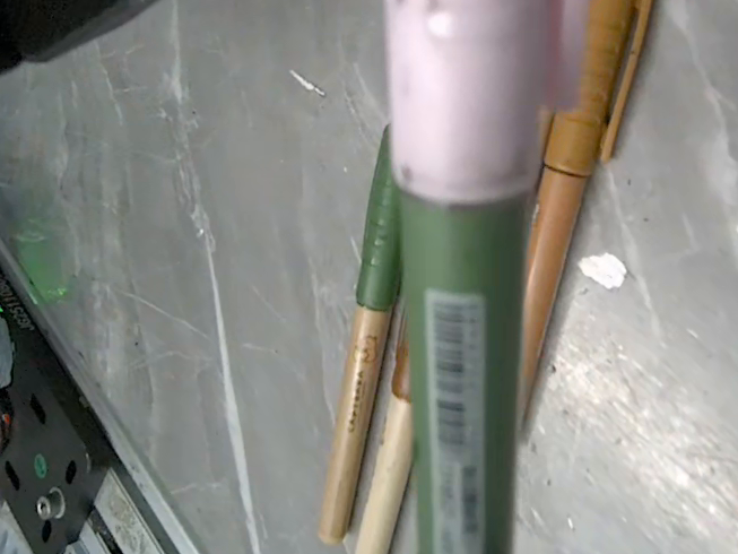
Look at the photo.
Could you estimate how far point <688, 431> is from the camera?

19 cm

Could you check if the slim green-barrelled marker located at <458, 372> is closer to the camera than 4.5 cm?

no

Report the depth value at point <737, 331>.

18 cm

